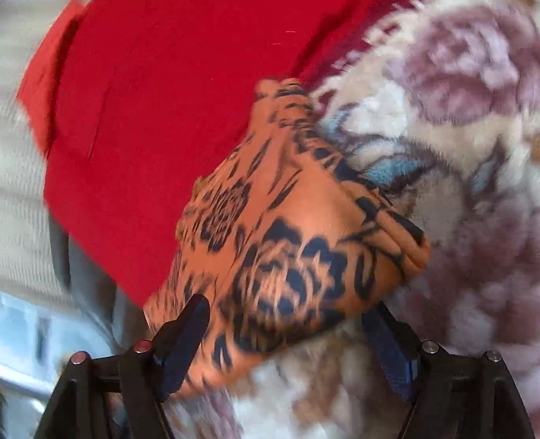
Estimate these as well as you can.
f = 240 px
Operator: How far away does the surface at 430,119 sit from the point where this was shot?
[A] 5.1 centimeters
[B] 1.3 centimeters
[C] 10.3 centimeters
[D] 2.6 centimeters
Robot: [C]
Operator: How far away does the surface at 373,84 sit from the point where this was shot?
[A] 26.2 centimeters
[B] 14.8 centimeters
Robot: [B]
Operator: How far away does the surface at 230,28 sit from the point where this was shot?
[A] 26.1 centimeters
[B] 52.2 centimeters
Robot: [A]
